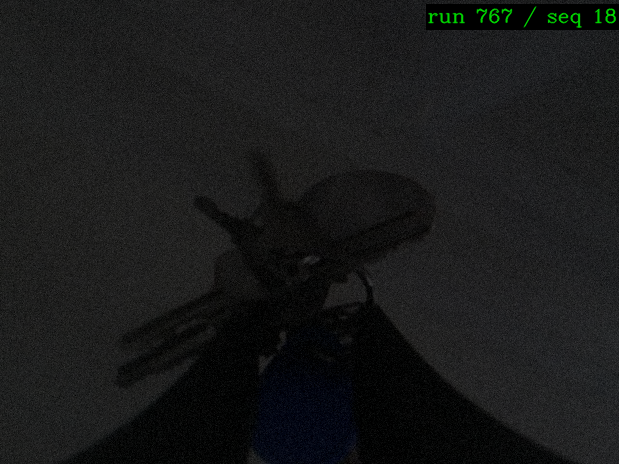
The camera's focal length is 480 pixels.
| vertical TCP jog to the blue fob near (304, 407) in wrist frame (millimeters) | down: 6 |
